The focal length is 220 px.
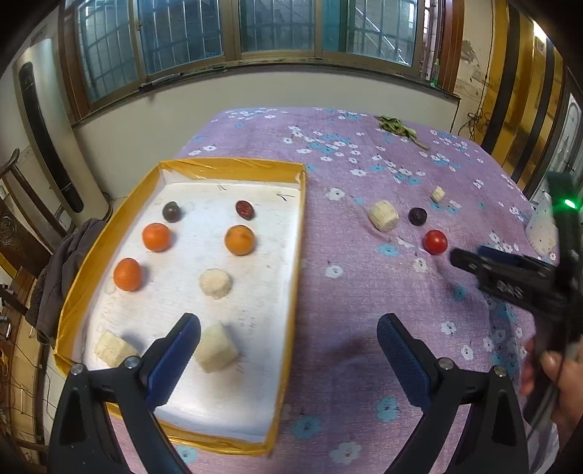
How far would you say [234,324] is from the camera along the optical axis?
189 mm

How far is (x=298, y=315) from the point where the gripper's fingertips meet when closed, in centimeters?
7.1

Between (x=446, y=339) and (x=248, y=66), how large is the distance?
132.2cm

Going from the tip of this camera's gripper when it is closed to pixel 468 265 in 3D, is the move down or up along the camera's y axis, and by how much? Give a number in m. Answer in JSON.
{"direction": "up", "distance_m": 0.022}

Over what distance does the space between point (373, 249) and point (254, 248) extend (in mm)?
133

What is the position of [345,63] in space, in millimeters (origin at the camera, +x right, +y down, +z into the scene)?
(311, -1012, 865)

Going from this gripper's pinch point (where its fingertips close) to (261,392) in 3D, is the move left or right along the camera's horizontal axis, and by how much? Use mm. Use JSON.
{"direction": "left", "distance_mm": 21}

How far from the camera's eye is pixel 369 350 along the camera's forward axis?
174 millimetres

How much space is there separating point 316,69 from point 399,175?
981 millimetres

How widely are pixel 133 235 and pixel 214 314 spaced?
0.17m

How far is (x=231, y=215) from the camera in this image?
27.2cm

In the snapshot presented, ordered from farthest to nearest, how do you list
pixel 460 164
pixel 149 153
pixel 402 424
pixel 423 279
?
pixel 149 153 → pixel 460 164 → pixel 423 279 → pixel 402 424

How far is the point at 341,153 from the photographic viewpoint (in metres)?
0.38

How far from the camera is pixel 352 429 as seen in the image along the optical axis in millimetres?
131

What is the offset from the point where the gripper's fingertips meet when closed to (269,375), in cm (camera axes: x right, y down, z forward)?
(-1.5, 6.7, 3.2)

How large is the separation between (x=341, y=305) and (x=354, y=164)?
261 millimetres

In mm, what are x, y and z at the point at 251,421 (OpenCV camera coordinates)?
(-28, 133, 137)

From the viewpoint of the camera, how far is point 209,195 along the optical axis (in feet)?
0.97

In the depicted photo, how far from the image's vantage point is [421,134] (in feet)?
1.59

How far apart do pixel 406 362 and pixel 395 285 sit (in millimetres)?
154

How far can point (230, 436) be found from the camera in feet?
0.42

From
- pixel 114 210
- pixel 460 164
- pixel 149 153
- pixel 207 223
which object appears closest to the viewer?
pixel 207 223

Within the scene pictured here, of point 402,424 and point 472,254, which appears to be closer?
point 402,424

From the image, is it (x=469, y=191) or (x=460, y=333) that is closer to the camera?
(x=460, y=333)

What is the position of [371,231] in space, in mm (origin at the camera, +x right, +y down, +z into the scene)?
(101, -23, 256)

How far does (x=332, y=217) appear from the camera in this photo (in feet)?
0.90

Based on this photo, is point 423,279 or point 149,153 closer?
point 423,279
